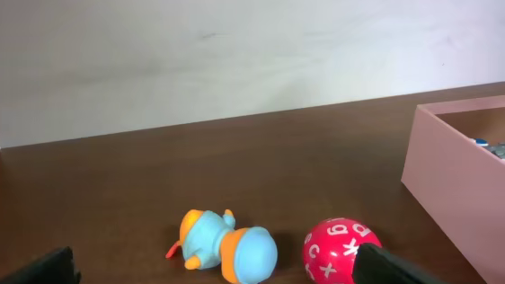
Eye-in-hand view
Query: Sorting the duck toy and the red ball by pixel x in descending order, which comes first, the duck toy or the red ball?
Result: the red ball
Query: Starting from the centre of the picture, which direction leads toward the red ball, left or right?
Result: right
